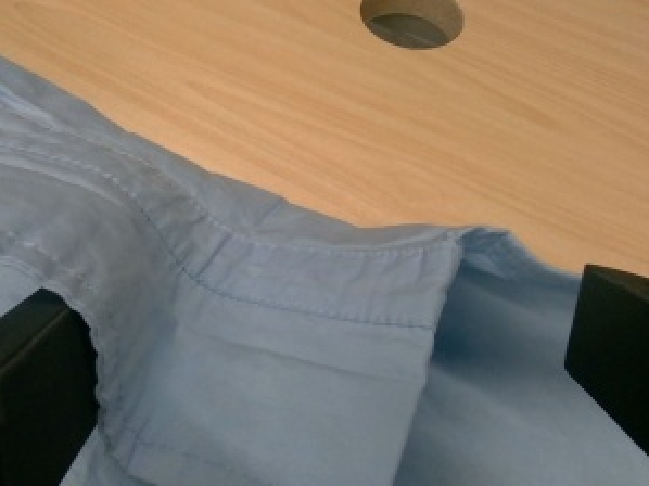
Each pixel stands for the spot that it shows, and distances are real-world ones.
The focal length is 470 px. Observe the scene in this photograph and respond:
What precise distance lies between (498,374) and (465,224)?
5.6cm

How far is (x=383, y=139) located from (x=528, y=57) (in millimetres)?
88

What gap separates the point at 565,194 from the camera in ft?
0.603

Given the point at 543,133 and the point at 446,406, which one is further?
the point at 543,133

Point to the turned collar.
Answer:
(276, 309)

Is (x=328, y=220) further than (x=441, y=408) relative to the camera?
Yes

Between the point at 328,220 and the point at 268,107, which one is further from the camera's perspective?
the point at 268,107

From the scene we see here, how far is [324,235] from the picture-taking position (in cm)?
16.1

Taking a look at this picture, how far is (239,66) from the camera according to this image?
204 millimetres

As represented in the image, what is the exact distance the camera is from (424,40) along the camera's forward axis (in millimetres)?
230

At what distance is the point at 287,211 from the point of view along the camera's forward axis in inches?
6.62

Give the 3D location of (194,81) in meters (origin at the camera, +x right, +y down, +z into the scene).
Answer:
(-0.056, -0.069, 0.198)

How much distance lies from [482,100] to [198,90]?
0.121 meters

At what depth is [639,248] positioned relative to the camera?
0.573 feet

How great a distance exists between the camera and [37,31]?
0.206 metres

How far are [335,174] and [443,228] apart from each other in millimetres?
47

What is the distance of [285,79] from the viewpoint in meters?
0.202

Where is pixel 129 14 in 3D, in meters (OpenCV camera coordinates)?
(-0.092, -0.107, 0.215)
